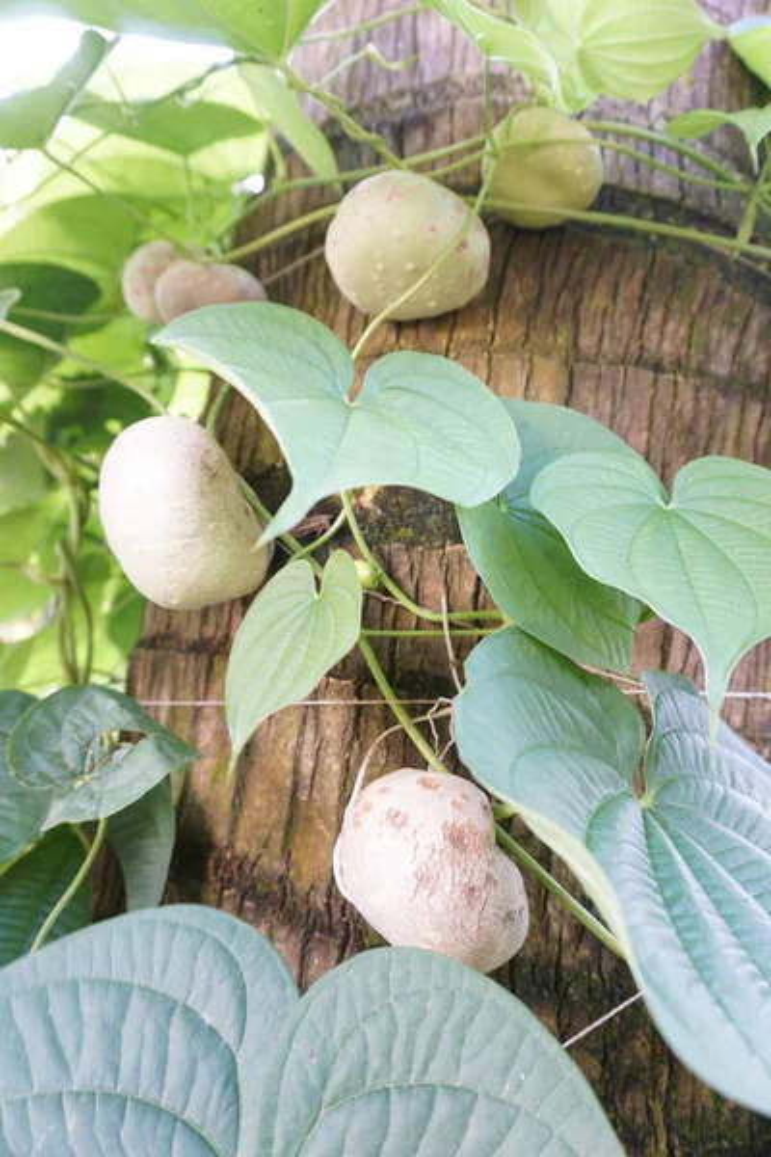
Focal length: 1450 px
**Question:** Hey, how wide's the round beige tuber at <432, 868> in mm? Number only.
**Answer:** 58

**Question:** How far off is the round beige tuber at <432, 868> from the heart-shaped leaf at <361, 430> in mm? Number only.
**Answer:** 156

